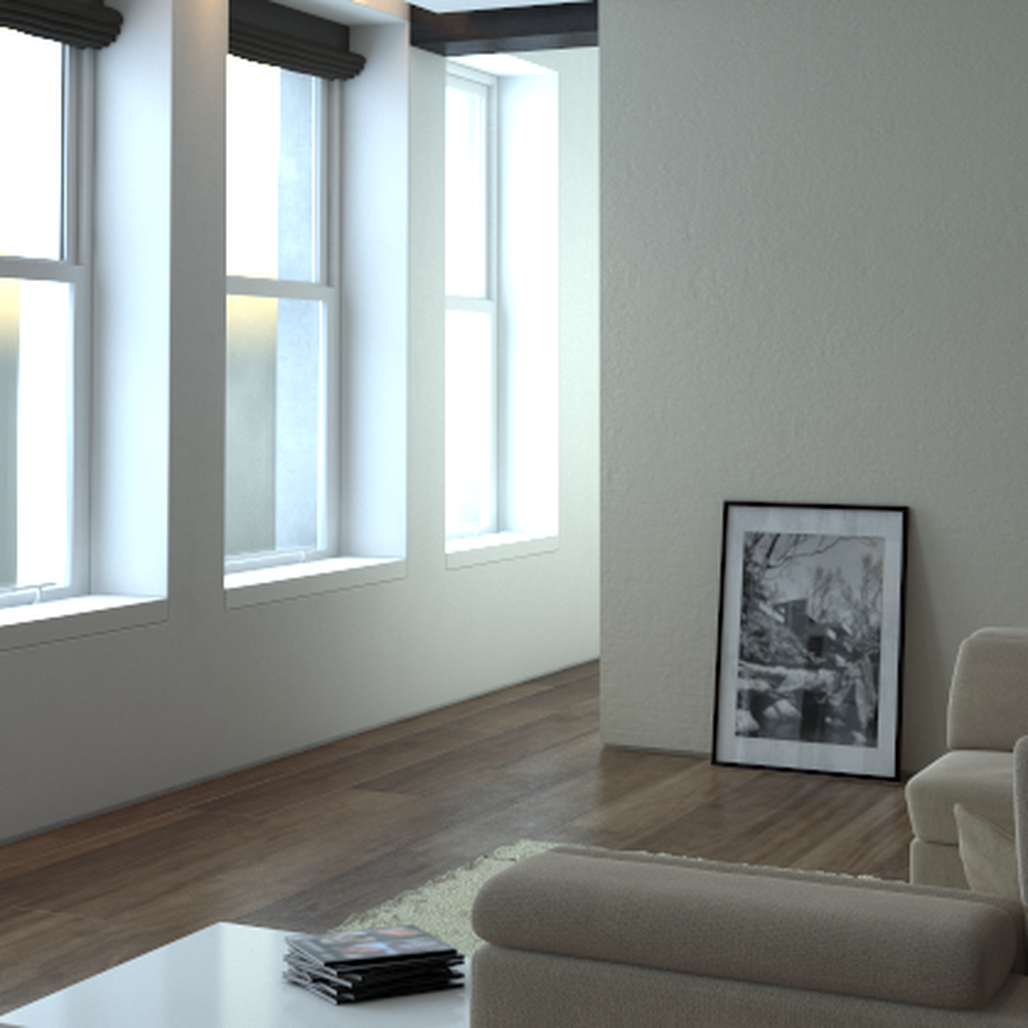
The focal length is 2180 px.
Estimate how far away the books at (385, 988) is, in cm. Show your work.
Edges: (287, 981), (463, 979)
Real span ≈ 36.8 cm
Span in the image = sqrt((463 - 287)^2 + (981 - 979)^2) = 176 px
Distance = focal length * real span / span in the image = 2180 * 36.8 / 176 = 455.8 cm
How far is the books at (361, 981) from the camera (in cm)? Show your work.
Edges: (288, 979), (465, 973)
Real span ≈ 37.0 cm
Span in the image = sqrt((465 - 288)^2 + (979 - 973)^2) = 177 px
Distance = focal length * real span / span in the image = 2180 * 37.0 / 177 = 455.7 cm
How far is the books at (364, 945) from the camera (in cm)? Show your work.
Edges: (288, 950), (448, 943)
Real span ≈ 33.7 cm
Span in the image = sqrt((448 - 288)^2 + (950 - 943)^2) = 160 px
Distance = focal length * real span / span in the image = 2180 * 33.7 / 160 = 459.2 cm
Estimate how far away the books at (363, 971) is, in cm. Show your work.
Edges: (287, 965), (462, 965)
Real span ≈ 36.6 cm
Span in the image = 462 - 287 = 175 px
Distance = focal length * real span / span in the image = 2180 * 36.6 / 175 = 455.9 cm
